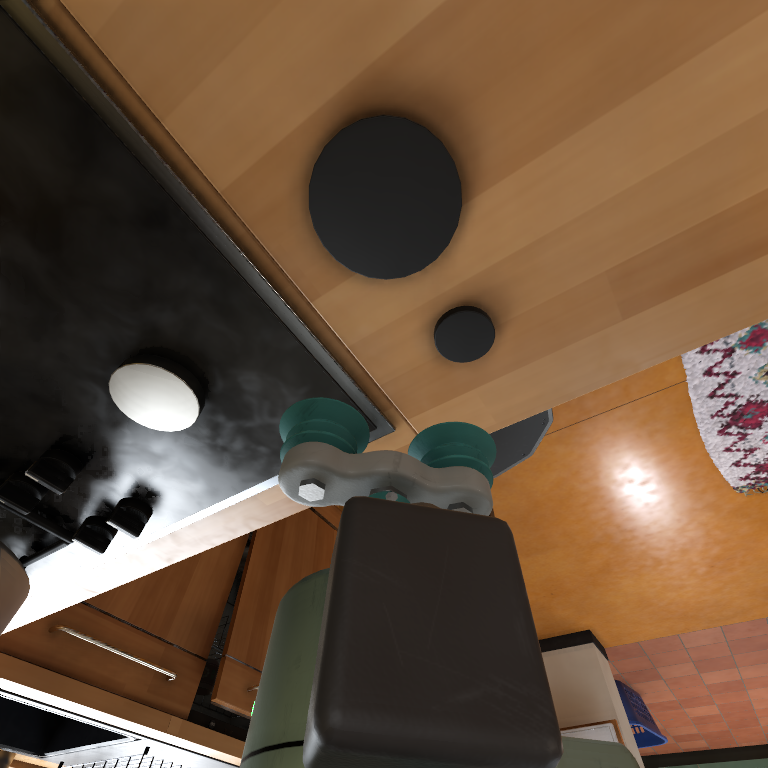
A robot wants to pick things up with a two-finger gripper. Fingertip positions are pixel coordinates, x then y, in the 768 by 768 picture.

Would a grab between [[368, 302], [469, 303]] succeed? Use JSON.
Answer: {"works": false, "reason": "finger_hits_object"}

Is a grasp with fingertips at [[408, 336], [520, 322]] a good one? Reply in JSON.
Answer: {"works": true}

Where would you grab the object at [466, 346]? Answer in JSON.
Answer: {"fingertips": [[418, 343], [509, 320]]}

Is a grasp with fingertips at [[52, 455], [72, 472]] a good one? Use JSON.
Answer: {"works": false, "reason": "too_narrow"}

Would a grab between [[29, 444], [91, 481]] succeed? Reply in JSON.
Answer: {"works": true}

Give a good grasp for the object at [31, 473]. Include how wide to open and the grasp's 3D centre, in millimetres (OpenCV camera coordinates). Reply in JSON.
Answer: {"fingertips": [[24, 442], [94, 484]], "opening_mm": 63, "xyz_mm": [-277, 69, 355]}

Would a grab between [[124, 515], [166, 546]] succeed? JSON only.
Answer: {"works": false, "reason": "finger_hits_object"}

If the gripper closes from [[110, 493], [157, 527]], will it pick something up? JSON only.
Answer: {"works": true}

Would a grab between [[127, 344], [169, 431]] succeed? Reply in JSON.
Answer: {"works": true}

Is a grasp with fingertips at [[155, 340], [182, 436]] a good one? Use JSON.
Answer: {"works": true}

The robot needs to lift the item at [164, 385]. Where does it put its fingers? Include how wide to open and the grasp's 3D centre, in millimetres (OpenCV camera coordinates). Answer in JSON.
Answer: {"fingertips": [[104, 358], [212, 421]], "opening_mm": 85, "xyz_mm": [-165, 6, 307]}

